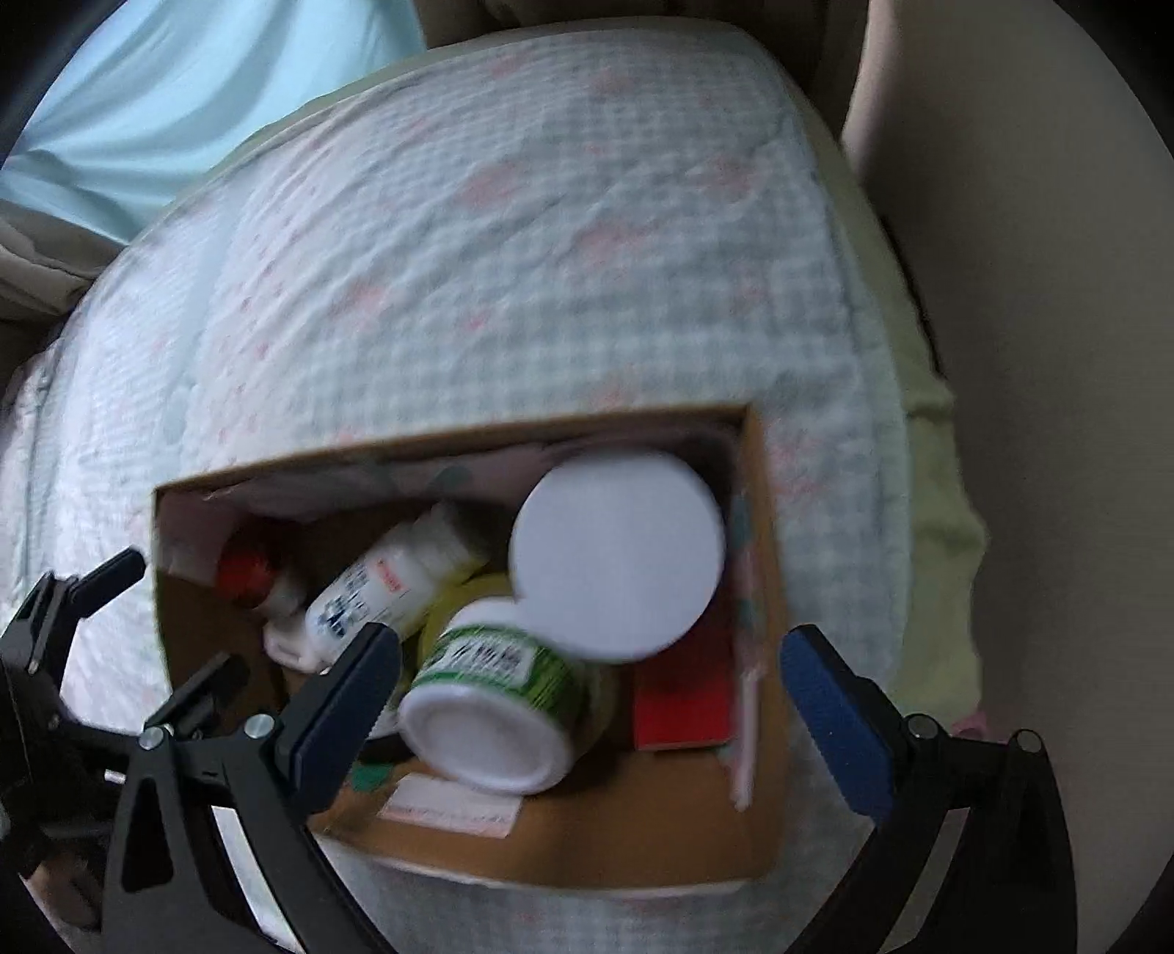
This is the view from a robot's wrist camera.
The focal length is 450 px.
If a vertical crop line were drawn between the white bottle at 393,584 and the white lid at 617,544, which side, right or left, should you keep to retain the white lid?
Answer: right
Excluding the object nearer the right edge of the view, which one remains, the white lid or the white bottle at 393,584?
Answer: the white bottle
